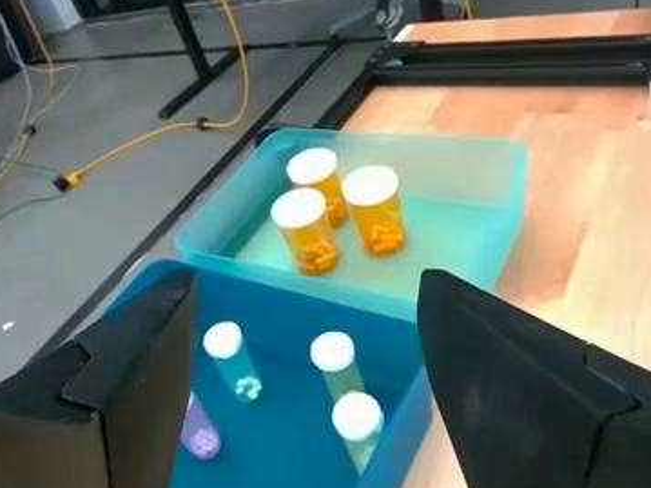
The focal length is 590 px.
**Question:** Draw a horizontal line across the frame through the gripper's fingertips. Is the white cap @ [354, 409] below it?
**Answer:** Yes

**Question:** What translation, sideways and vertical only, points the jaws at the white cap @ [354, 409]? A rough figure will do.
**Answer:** Right 46 mm, then down 167 mm

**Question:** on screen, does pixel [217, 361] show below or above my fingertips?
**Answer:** Below

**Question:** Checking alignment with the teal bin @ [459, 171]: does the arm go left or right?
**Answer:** Right

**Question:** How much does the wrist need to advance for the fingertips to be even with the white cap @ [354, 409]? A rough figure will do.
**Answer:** 176 mm

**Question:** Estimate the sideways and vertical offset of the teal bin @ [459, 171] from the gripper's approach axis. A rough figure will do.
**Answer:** Right 167 mm, then down 93 mm

